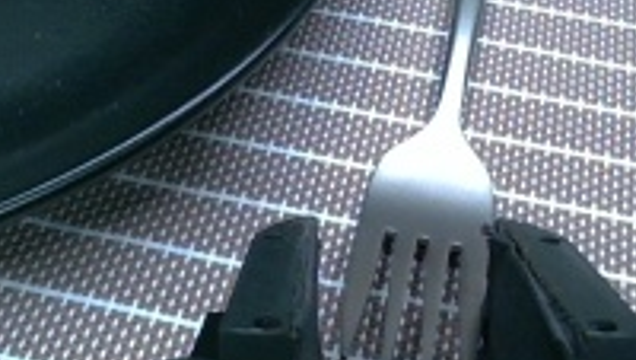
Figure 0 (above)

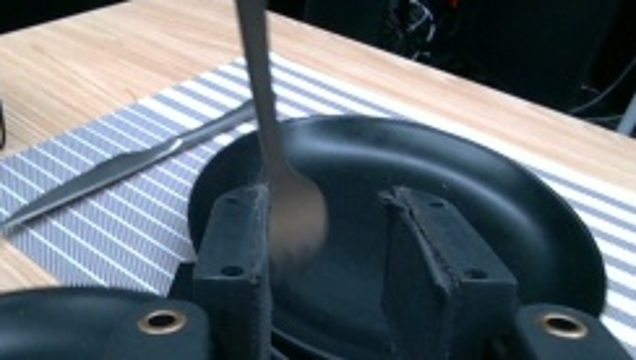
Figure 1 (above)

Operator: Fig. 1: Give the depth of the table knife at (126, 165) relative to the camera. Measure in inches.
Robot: From the lens, the table knife at (126, 165) is about 13.5 inches away.
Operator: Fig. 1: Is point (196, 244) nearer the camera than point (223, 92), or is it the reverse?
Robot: Point (196, 244) and point (223, 92) differ in depth, and the closer of them is point (196, 244).
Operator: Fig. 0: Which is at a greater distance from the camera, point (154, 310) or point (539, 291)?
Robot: Out of point (154, 310) and point (539, 291), the one further from the camera is point (154, 310).
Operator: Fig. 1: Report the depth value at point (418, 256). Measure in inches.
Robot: Relative to the camera, point (418, 256) sits at a depth of 3.5 inches.
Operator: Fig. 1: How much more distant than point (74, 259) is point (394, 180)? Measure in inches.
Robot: The depth gap between point (74, 259) and the farther point (394, 180) is 3.2 inches.
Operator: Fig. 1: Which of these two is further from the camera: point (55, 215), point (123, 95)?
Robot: As for point (55, 215) and point (123, 95), the farther away is point (123, 95).
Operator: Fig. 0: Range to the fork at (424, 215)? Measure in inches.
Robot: In camera coordinates, the fork at (424, 215) has a depth of 4.9 inches.
